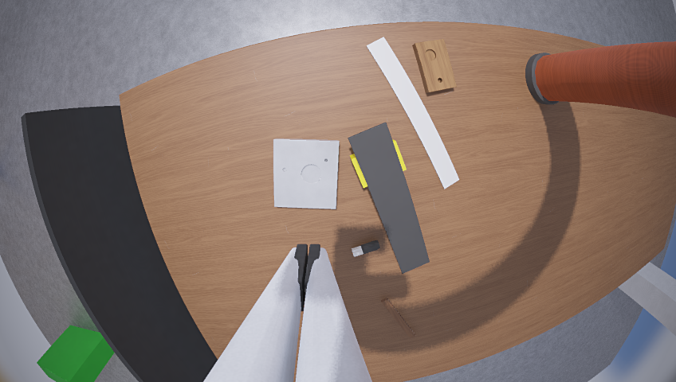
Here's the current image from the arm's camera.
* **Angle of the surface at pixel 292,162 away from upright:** 90 deg
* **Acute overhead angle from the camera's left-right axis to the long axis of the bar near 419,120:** 59 deg
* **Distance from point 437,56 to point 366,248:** 0.297 m
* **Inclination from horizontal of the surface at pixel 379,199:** 10 deg
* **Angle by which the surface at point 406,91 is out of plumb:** 90 deg
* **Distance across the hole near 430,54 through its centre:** 0.017 m
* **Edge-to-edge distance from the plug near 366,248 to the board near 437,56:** 0.228 m
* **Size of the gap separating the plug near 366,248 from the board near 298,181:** 0.073 m
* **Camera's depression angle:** 74 deg
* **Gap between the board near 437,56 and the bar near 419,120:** 0.012 m
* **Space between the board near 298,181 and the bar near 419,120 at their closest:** 0.100 m
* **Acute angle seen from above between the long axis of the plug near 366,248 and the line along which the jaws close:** 20 deg
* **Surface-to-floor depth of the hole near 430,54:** 0.004 m
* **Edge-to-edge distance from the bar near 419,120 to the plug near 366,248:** 0.128 m
